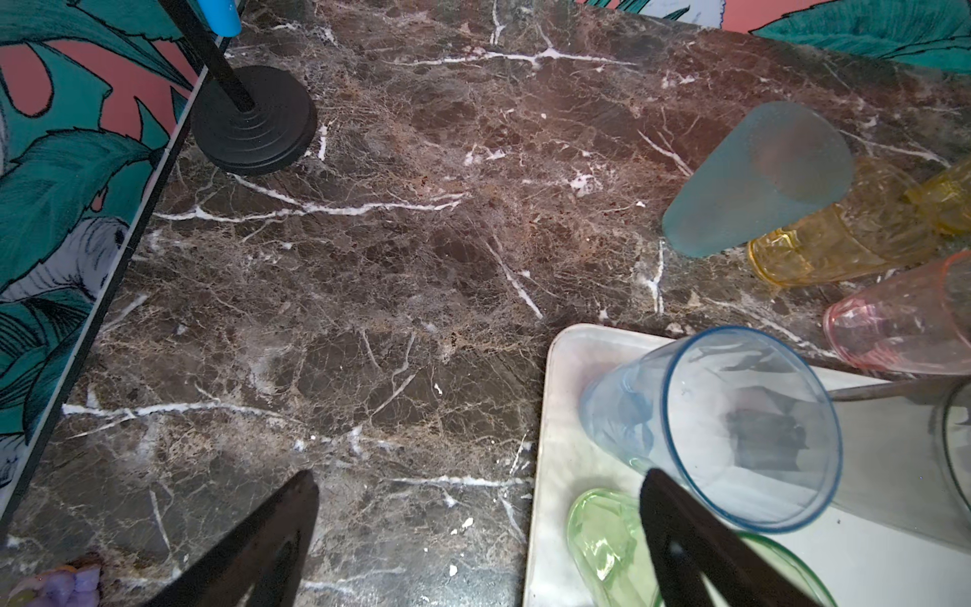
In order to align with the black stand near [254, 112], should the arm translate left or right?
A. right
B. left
B

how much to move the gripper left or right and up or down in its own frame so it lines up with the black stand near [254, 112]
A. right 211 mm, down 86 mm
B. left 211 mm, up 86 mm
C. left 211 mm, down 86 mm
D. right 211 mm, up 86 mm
B

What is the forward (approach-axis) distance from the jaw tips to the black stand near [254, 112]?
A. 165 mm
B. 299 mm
B

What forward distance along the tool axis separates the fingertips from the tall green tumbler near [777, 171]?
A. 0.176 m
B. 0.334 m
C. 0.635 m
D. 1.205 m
A

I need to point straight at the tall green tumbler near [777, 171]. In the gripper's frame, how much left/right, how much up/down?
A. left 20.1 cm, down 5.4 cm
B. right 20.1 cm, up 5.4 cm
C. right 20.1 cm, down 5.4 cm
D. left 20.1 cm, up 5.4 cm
B

